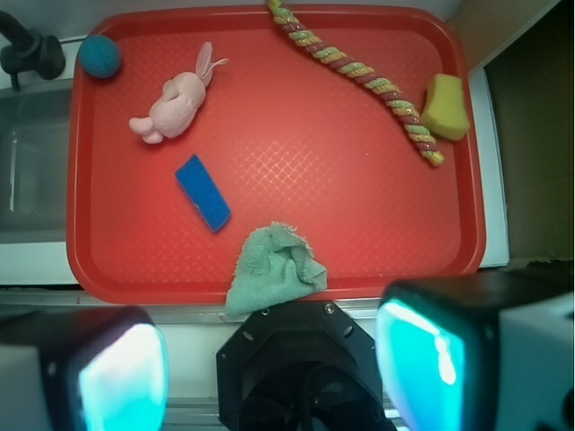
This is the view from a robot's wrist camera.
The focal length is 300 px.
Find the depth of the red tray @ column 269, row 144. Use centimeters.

29.3

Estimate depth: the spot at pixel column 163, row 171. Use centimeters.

28.8

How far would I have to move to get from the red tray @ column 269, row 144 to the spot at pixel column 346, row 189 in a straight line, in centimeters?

8.7

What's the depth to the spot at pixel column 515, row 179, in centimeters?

29.0

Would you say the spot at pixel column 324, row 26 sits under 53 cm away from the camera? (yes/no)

yes

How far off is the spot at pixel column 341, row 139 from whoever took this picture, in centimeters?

29.5

